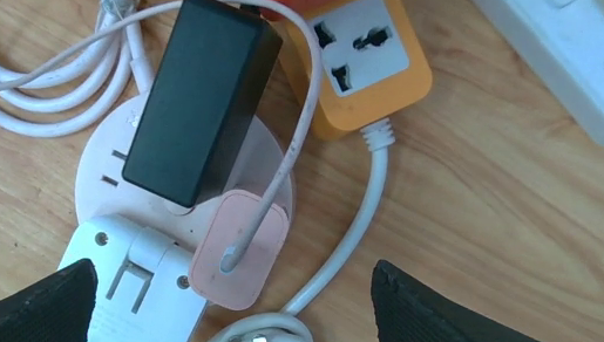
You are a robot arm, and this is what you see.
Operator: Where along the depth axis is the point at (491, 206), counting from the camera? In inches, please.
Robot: 9.7 inches
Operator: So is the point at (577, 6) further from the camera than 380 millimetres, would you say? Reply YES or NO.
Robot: NO
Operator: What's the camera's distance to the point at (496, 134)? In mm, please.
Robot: 246 millimetres
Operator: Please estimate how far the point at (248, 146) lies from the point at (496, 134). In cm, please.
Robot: 11.7 centimetres
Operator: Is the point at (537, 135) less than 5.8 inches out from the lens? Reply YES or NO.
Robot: NO
